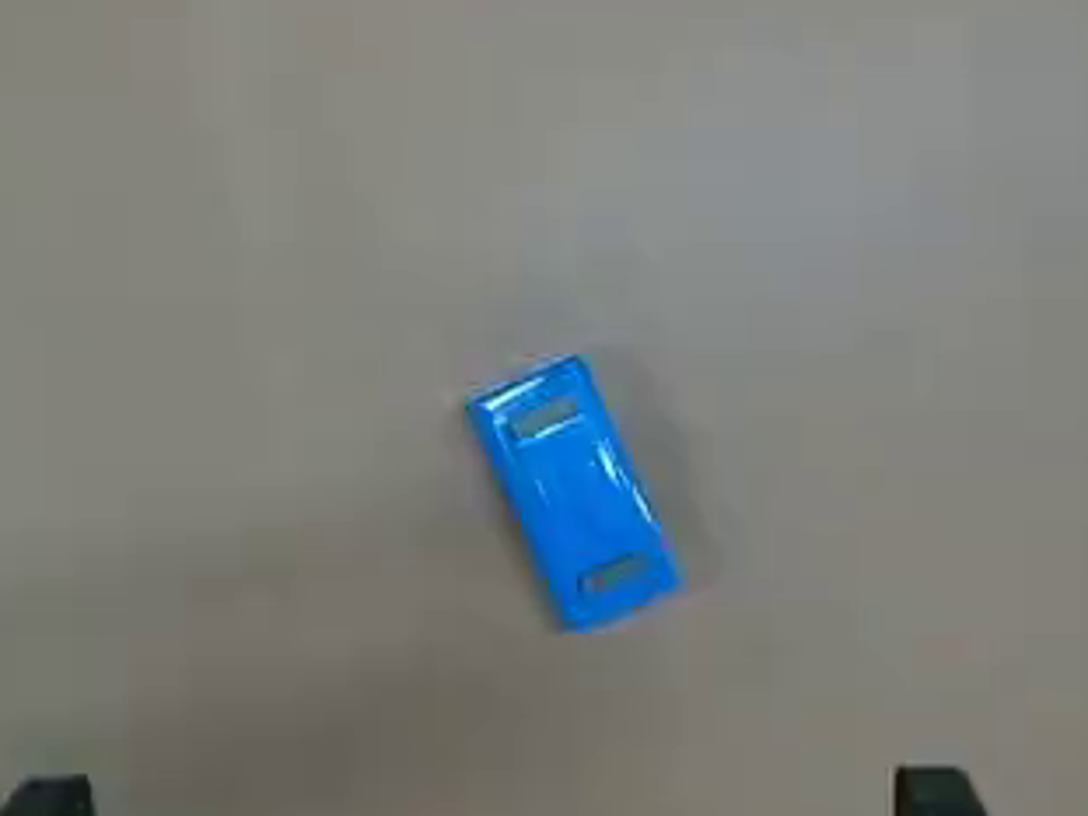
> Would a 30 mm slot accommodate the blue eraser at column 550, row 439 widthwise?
no
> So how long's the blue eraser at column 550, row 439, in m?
0.110 m
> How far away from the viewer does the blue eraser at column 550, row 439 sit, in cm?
56.4 cm
